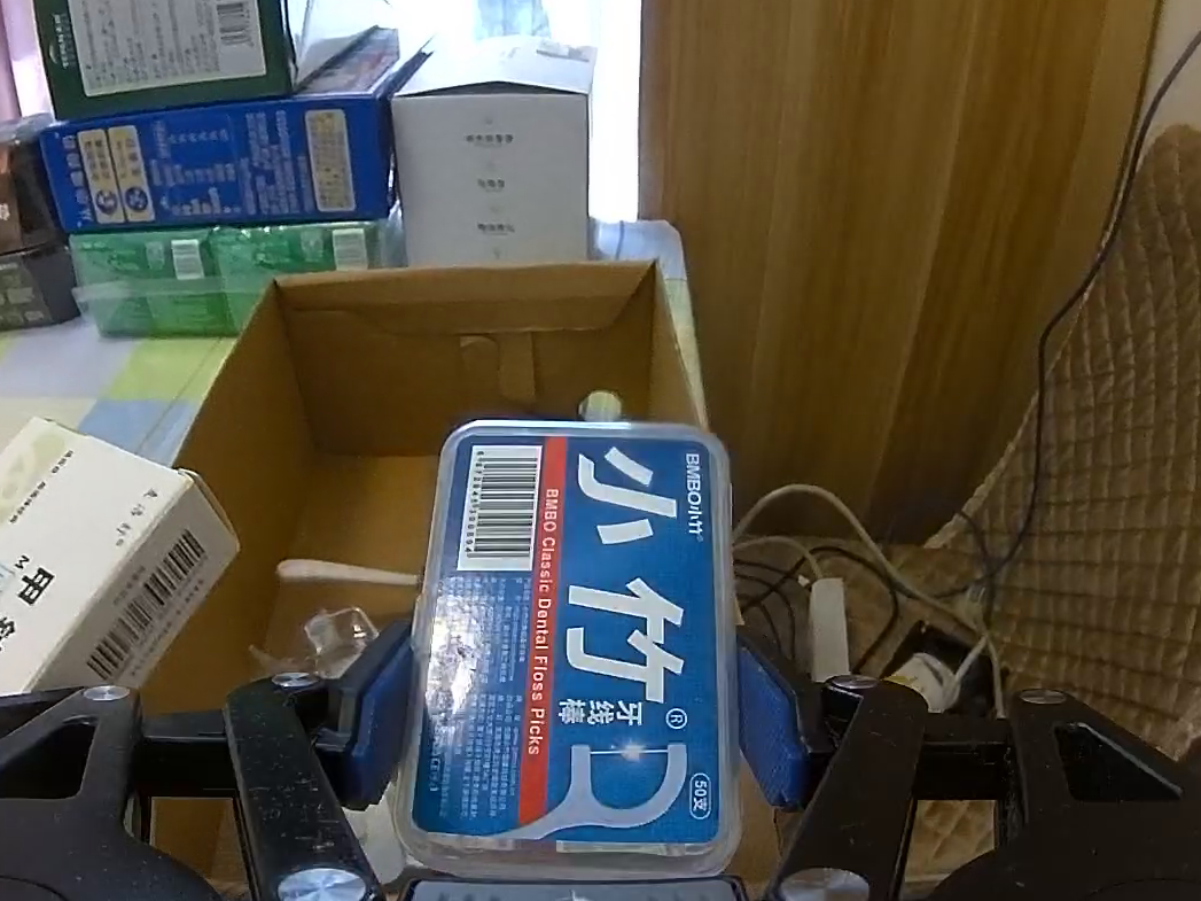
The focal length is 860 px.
the blue label located at (571, 697) width	4.3 cm.
3D distance between the white carton located at (73, 562) and the cardboard box located at (489, 122)	45.2 cm.
measured depth of the brown box located at (317, 437)	51.3 cm.
